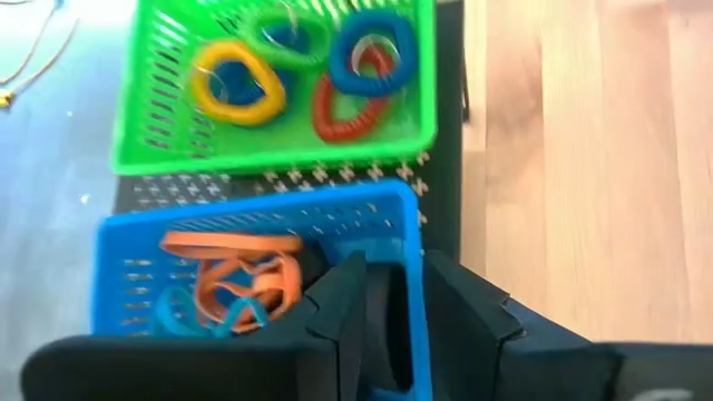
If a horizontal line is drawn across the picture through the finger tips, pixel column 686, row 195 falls above it.
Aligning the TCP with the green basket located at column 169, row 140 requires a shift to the left.
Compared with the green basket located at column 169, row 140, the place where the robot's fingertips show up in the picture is lower.
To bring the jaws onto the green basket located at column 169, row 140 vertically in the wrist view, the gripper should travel 2.2 cm up.
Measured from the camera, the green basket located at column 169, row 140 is 19.1 cm away.
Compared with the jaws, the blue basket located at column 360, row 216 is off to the left.
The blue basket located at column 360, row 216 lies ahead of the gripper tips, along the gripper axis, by 5.9 cm.
